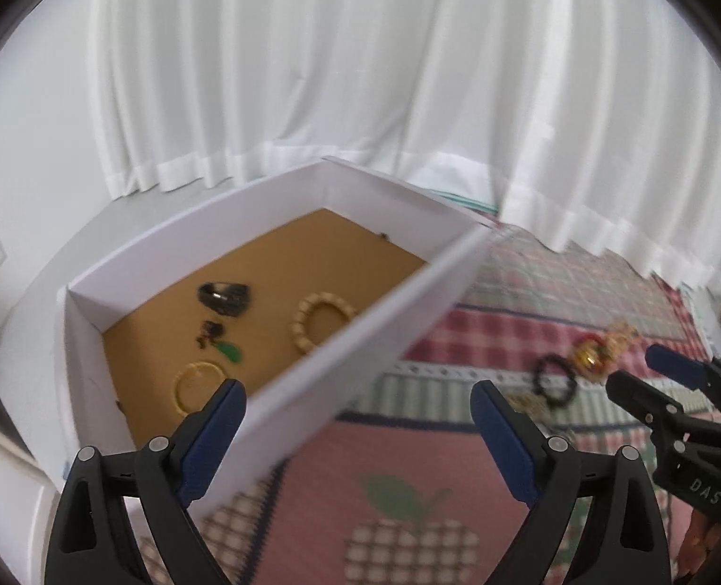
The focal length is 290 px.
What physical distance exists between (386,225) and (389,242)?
27 millimetres

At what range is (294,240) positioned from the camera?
439 mm

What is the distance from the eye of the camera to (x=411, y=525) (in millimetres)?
176

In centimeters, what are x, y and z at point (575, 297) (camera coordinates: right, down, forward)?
(35.1, 0.5, 37.8)

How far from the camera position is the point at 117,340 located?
283mm

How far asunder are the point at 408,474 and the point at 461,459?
5.1cm

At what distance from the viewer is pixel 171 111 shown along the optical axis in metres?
0.49

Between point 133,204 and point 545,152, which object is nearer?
point 545,152

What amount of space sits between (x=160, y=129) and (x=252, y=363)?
662mm

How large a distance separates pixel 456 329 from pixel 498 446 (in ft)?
0.85

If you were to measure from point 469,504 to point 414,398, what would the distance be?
11.9 cm

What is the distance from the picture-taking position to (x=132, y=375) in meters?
0.25

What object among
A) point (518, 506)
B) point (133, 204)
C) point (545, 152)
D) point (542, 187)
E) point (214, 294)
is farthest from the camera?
point (133, 204)

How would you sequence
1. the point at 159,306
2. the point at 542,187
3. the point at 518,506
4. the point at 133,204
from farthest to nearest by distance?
the point at 133,204, the point at 542,187, the point at 159,306, the point at 518,506

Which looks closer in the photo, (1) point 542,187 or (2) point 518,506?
(2) point 518,506

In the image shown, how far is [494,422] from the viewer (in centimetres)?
8.4

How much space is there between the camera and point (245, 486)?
0.629 ft

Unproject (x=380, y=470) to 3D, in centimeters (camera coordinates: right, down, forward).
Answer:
(1.8, 15.2, 21.3)

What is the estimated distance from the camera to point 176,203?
56.9 cm

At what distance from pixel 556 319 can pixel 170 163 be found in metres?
0.89

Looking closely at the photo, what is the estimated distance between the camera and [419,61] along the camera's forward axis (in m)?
0.39

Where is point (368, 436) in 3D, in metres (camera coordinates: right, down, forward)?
(0.007, 0.128, 0.237)

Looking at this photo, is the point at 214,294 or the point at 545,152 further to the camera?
the point at 545,152
